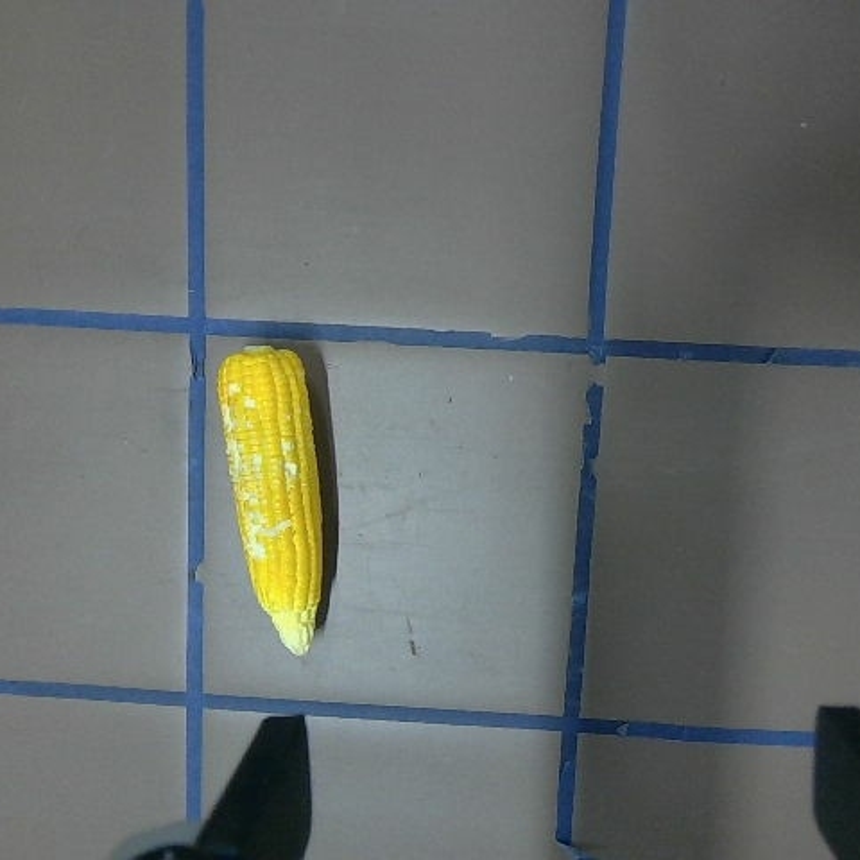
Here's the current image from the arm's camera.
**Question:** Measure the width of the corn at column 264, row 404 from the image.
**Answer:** 4.6 centimeters

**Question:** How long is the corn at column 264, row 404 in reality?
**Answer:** 18.0 centimeters

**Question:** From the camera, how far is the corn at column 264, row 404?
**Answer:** 46.0 centimeters

